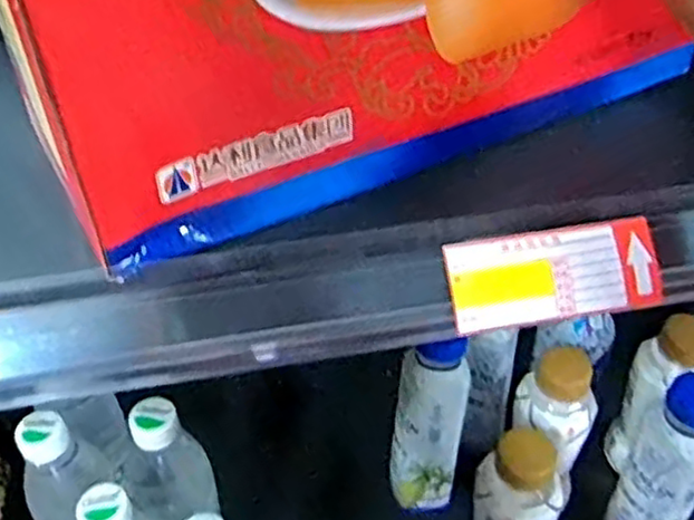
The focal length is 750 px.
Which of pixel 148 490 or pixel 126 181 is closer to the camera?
pixel 126 181

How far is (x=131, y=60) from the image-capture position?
0.849 feet

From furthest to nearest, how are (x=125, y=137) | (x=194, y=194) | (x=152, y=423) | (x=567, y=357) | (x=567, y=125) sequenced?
(x=567, y=357) → (x=152, y=423) → (x=567, y=125) → (x=194, y=194) → (x=125, y=137)

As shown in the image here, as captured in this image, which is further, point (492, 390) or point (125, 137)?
point (492, 390)

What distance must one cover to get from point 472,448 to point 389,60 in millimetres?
472

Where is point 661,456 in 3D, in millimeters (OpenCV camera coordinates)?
(230, 144, 562)

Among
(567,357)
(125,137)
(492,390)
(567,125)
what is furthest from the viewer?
(492,390)

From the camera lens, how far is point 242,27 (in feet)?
0.894

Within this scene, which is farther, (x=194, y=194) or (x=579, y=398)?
(x=579, y=398)

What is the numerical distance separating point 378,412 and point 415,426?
0.337 feet

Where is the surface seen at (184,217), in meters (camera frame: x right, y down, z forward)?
(-0.068, -0.018, 0.311)

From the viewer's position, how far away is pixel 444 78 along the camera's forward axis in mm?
336

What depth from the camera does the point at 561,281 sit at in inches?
12.90

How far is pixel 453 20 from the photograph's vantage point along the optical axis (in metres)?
0.320

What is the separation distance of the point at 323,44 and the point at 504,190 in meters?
0.177

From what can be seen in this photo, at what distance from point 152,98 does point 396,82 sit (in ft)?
0.361

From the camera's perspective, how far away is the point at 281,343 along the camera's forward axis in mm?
322

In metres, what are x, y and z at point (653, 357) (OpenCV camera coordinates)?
(0.246, 0.078, 0.614)

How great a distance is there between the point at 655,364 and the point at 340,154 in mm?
397

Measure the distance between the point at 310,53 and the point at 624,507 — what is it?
491 mm

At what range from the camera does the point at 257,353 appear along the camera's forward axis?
1.054ft

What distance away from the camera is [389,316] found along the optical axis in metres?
0.325

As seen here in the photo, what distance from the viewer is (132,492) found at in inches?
20.91
